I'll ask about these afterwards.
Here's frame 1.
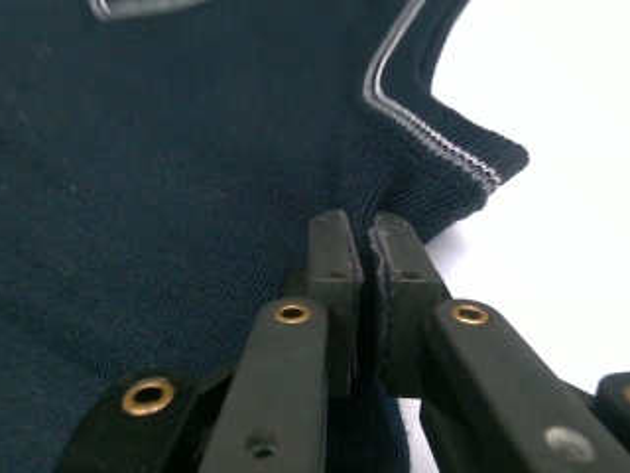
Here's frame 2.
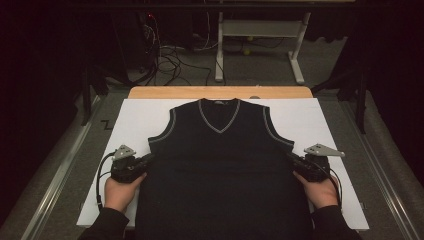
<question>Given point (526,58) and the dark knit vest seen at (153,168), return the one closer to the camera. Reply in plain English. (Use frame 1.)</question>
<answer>Between point (526,58) and the dark knit vest seen at (153,168), the one closer to the camera is the dark knit vest seen at (153,168).</answer>
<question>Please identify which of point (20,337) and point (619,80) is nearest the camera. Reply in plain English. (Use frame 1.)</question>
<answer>Measured from the camera, the closer of point (20,337) and point (619,80) is point (20,337).</answer>
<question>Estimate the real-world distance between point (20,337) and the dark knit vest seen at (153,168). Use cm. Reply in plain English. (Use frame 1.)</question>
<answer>Measured point to point, point (20,337) and the dark knit vest seen at (153,168) are 8.1 centimetres apart.</answer>
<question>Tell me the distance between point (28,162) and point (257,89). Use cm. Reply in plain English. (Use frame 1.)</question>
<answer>As the crow flies, point (28,162) to point (257,89) is 10.8 centimetres.</answer>
